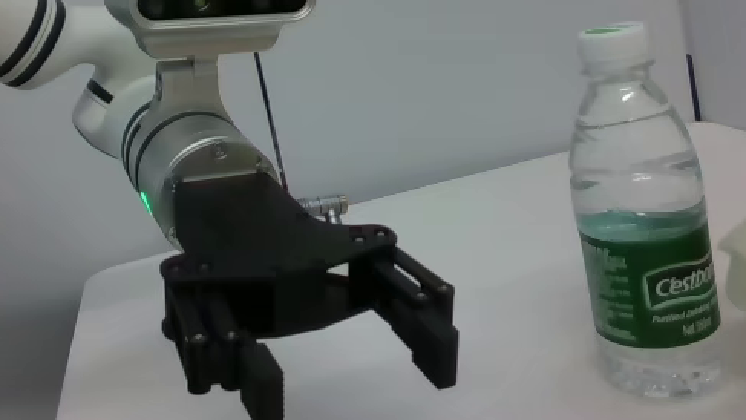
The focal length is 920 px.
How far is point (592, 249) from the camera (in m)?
0.459
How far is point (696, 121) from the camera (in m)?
0.918
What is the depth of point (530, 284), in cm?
62.1
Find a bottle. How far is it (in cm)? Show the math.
Pixel: (639, 201)
Edges: (615, 25), (665, 397)
Size in the image = √((665 − 615)² + (397 − 25)²) = 375 px
Physical size ≈ 18.1 cm
Depth = focal length × physical size ÷ size in the image = 920 × 18.1 ÷ 375 = 44.4 cm
